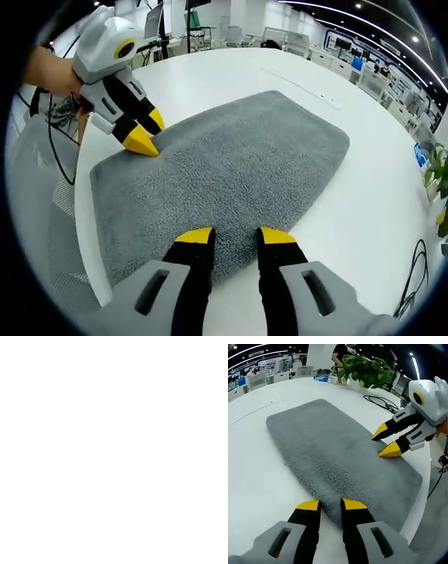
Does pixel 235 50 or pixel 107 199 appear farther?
pixel 235 50

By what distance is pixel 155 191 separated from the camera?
0.137m

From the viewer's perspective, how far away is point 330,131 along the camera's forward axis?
0.657ft

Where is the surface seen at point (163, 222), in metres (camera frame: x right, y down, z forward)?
(-0.062, 0.054, 0.118)

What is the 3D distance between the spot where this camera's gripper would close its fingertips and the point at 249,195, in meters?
0.028

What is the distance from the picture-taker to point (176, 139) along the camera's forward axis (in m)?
0.185

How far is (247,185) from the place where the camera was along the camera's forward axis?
14.4cm

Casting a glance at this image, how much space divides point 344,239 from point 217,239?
14.5 centimetres

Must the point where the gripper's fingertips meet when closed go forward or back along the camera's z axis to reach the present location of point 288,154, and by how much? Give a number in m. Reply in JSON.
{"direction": "forward", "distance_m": 0.042}

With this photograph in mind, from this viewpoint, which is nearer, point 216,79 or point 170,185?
point 170,185

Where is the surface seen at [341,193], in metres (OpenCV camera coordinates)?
(0.144, 0.040, 0.154)

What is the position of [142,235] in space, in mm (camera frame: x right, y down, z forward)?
(-83, 67, 108)

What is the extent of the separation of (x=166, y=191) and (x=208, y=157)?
0.060m

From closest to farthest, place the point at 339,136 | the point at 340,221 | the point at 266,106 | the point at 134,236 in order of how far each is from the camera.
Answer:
the point at 134,236 < the point at 340,221 < the point at 339,136 < the point at 266,106

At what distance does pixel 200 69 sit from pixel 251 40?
10.350 ft

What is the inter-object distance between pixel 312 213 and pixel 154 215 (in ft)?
0.537

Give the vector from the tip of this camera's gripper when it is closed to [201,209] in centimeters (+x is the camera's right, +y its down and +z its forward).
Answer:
(-3.9, -1.4, 0.0)

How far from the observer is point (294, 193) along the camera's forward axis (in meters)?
0.138

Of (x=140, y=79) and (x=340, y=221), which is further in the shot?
(x=140, y=79)

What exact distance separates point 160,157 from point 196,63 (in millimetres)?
475

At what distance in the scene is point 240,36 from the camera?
92.19 inches

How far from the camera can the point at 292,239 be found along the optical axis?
8.6 centimetres

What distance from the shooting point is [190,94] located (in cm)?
28.7

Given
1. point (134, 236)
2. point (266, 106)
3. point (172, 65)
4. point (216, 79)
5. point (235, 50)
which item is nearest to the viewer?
point (134, 236)

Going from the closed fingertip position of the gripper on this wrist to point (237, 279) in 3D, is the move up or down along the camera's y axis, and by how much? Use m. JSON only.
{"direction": "down", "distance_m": 0.047}

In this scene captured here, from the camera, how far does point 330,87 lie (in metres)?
0.396
